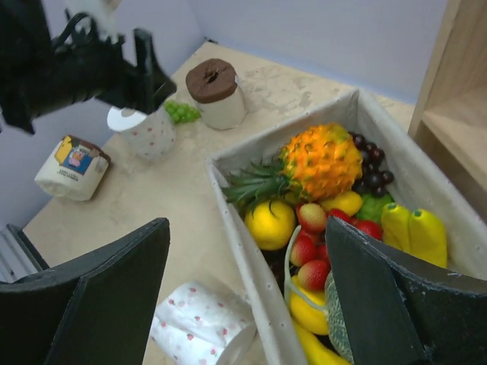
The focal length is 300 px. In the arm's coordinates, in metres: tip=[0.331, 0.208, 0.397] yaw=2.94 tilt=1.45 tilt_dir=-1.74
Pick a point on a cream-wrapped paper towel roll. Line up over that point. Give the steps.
Cream-wrapped paper towel roll: pixel (200, 328)
Going straight down, the gripper lands at: (304, 313)
Offset right in the image ≈ -0.138 m
Offset up in the image ≈ -0.013 m
Image right, in the arm's axes = (cos(yaw), sin(yaw)) = (cos(2.94), sin(2.94)) = (-0.980, 0.200)
Image up, in the arm's axes = (-sin(yaw), cos(yaw)) = (-0.200, -0.980)
Move = offset right × image right + offset up × image up = -0.138 × (-0.980, 0.200) + (-0.013) × (-0.200, -0.980) = (0.138, -0.015) m
Goal = tip + move = (0.331, 0.208) + (0.138, -0.015) = (0.469, 0.193) m
Length of the move = √(0.138² + (-0.015)²) = 0.139 m
Already lined up (within 0.02 m)? 0.139 ≥ 0.02, so no
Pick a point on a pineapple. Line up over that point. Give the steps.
Pineapple: pixel (318, 166)
Going straight down, the gripper lands at: (304, 313)
Offset right in the image ≈ 0.040 m
Offset up in the image ≈ 0.152 m
Image right, in the arm's axes = (cos(yaw), sin(yaw)) = (cos(2.94), sin(2.94)) = (-0.980, 0.200)
Image up, in the arm's axes = (-sin(yaw), cos(yaw)) = (-0.200, -0.980)
Move = offset right × image right + offset up × image up = 0.040 × (-0.980, 0.200) + 0.152 × (-0.200, -0.980) = (-0.070, -0.141) m
Goal = tip + move = (0.331, 0.208) + (-0.070, -0.141) = (0.261, 0.067) m
Length of the move = √((-0.070)² + (-0.141)²) = 0.157 m
Already lined up (within 0.02 m)? 0.157 ≥ 0.02, so no
